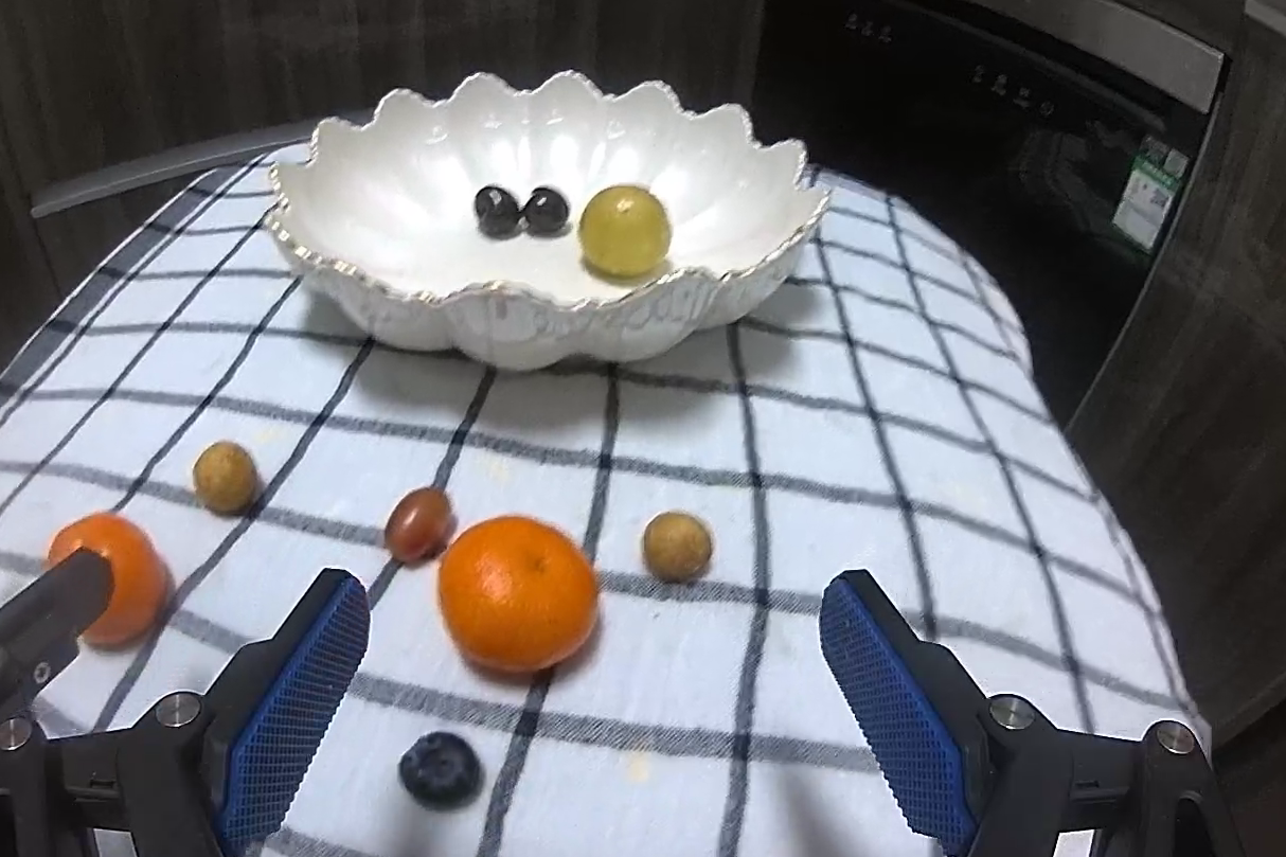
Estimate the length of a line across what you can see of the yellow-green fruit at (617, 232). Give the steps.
True span ~ 4.7 cm
Edges: (578, 232), (671, 232)
Apparent span = 671 - 578 = 93 px
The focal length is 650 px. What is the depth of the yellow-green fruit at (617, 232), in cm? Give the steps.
Depth = focal length * true span / apparent span = 650 * 4.7 / 93 = 32.8 cm
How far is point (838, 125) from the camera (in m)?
0.691
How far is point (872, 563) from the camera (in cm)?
21.5
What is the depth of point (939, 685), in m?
0.076
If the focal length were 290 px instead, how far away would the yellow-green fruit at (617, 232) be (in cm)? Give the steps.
Depth = focal length * true span / apparent span = 290 * 4.7 / 93 = 14.7 cm
